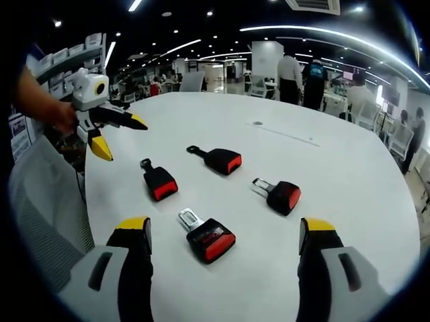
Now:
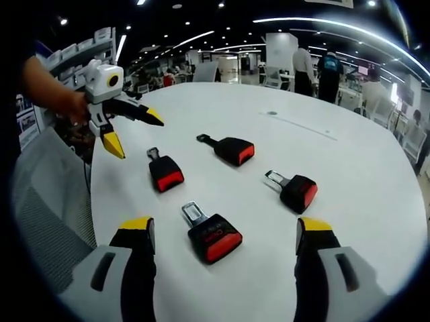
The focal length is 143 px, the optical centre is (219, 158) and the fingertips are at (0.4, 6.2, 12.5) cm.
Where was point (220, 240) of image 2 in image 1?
[216, 241]
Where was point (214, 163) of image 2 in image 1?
[204, 173]
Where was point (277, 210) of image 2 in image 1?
[265, 214]
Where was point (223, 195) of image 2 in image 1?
[214, 203]
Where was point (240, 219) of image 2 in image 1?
[232, 223]
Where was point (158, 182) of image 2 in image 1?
[155, 191]
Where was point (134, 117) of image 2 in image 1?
[119, 123]
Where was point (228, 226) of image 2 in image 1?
[222, 228]
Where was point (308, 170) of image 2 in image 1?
[292, 177]
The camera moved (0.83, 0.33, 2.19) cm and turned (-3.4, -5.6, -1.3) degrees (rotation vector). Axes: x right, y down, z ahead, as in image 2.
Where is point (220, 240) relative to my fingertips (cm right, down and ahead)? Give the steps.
In image 1: (216, 241)
Lens distortion: too large to triangulate
Depth ~ 13.0 cm
Right of the camera ~ 0.1 cm
Down from the camera ~ 8.6 cm
Offset = (right, down, depth) - fingertips = (0.1, 8.6, 13.0) - (0.4, 6.2, 12.5) = (-0.3, 2.4, 0.5) cm
If I closed now, would that point be between the fingertips? no
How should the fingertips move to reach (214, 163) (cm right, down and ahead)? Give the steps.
In image 1: (204, 173)
Lens distortion: small
With the camera's turn undone = (204, 173) rotated by (3.4, 5.6, 1.3) degrees = (218, 164)
Parallax in x = 218 - 214 = 4 px, too small to triangulate
Depth ~ 28.1 cm
Right of the camera = (x - centre x) * depth / focal length = (214 - 219) * 28.1 / 143 = -1.0 cm
Down from the camera = (y - centre y) * depth / focal length = (163 - 158) * 28.1 / 143 = 1.0 cm
Offset = (right, down, depth) - fingertips = (-1.0, 1.0, 28.1) - (0.4, 6.2, 12.5) = (-1.4, -5.2, 15.6) cm
If I closed now, would that point be between the fingertips? no
